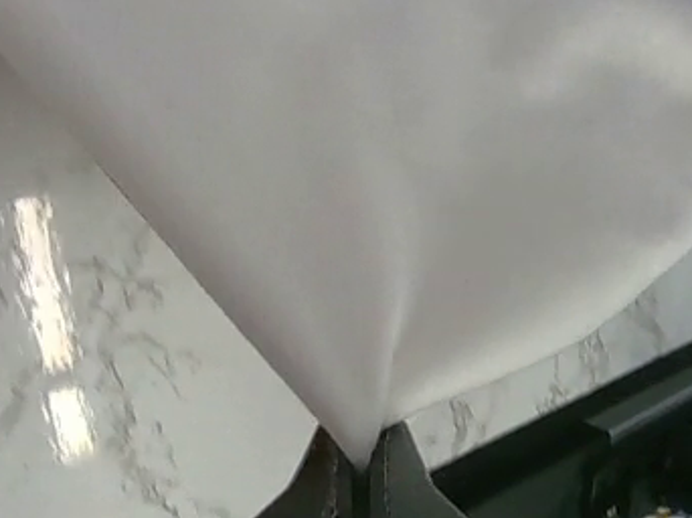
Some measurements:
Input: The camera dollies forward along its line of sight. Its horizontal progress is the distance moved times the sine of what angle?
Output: approx. 40°
